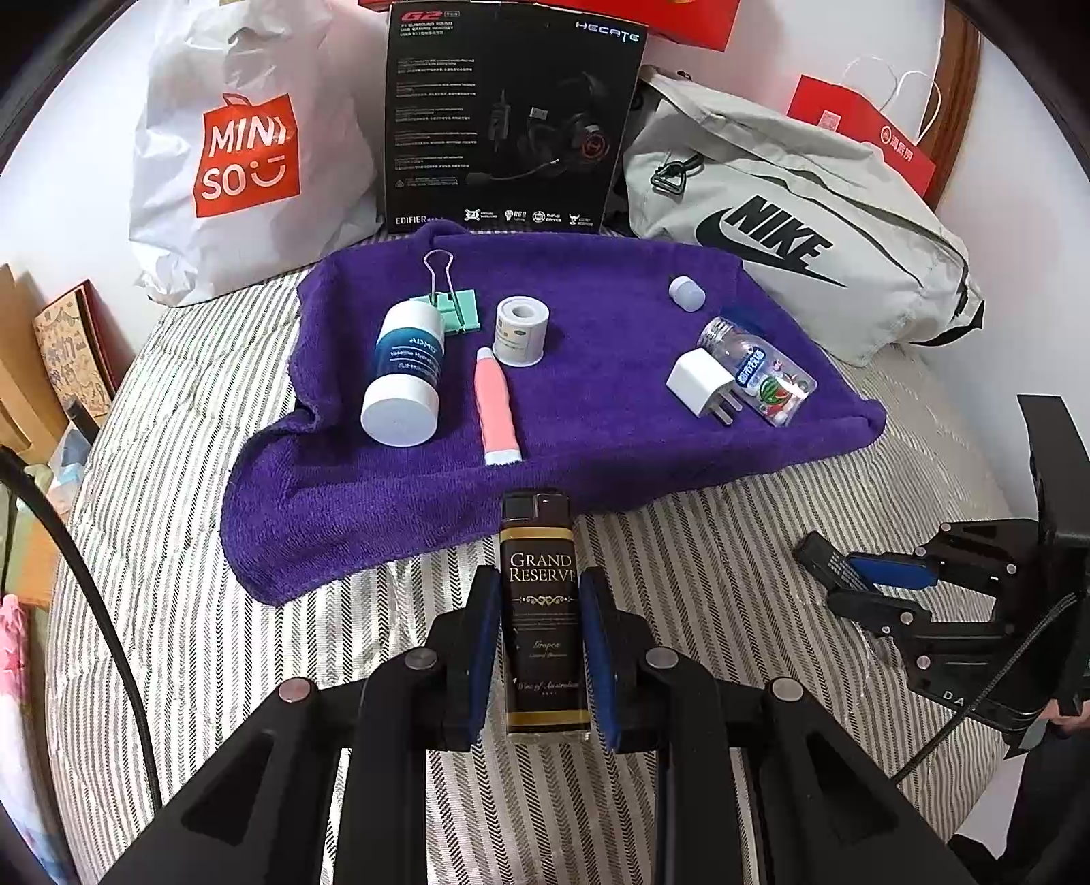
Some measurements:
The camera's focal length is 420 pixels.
Which appears later when sweeping across the photo from left to right, the tape roll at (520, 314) or the white charger plug?
[A] the white charger plug [B] the tape roll
A
To stop the tape roll from being pushed sideways into the white charger plug, which side of the tape roll should a stopper go on, left or right, as the camera sees it?
[A] right [B] left
A
